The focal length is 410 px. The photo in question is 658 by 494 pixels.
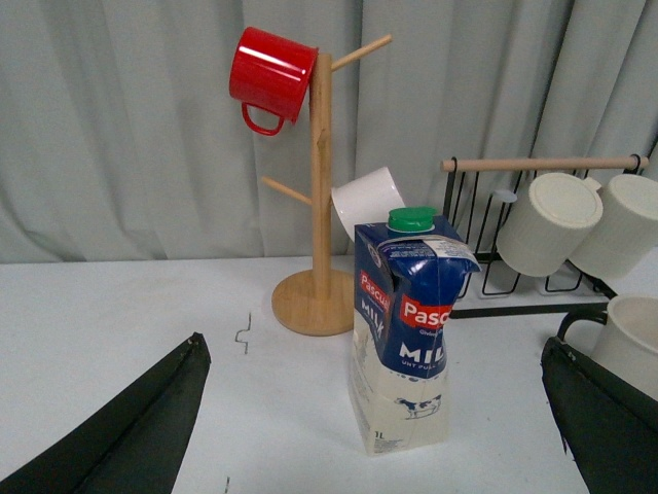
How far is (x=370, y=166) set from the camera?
51.4 centimetres

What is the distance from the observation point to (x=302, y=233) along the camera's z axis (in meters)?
0.581

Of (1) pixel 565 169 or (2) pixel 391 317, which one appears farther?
(1) pixel 565 169

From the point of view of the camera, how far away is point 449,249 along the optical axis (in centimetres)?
25.0

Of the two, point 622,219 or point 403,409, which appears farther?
point 622,219

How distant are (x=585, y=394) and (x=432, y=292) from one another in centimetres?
15.4

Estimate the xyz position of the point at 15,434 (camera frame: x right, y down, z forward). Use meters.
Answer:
(-0.278, 0.161, 0.362)

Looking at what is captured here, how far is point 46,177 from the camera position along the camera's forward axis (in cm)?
51.1

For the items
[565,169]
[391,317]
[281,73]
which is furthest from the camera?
[565,169]

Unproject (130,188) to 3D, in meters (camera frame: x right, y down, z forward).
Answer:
(-0.260, -0.085, 0.535)

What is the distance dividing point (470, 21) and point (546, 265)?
28.0 centimetres

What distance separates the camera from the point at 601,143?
52.7 centimetres

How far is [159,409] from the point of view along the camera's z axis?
0.253 feet

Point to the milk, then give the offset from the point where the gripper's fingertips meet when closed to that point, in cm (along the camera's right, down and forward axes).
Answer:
(406,329), offset (3.9, 2.6, 15.3)

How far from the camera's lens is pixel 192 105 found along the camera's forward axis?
0.469 m

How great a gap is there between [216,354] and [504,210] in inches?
14.63

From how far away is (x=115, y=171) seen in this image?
52.1 cm

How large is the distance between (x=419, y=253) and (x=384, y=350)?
79 millimetres
